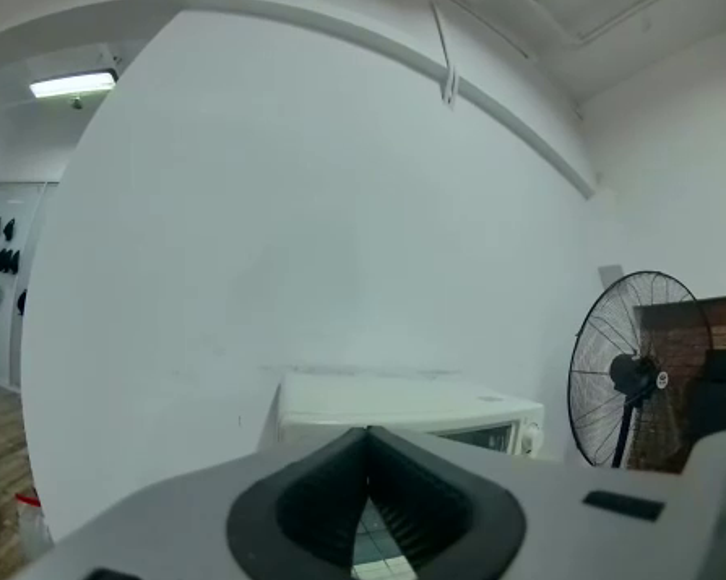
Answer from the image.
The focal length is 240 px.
Using depth, how far is the spot at 252,177 from the spot at 548,264?
a) 113 in
b) 69 in
c) 186 in
d) 42 in
d
Check which of the spot at 418,328 and the spot at 302,348 is farther from the camera.
a) the spot at 418,328
b) the spot at 302,348
a
Determine the additional camera distance of the spot at 548,264 over the spot at 252,177.
a) 15 in
b) 9 in
a
If you measured from the camera, would the spot at 395,225 or the spot at 159,356 be closer?
a) the spot at 395,225
b) the spot at 159,356
b
Quick sanity check: the spot at 458,306 more than 50 in out from the camera?
a) No
b) Yes
a
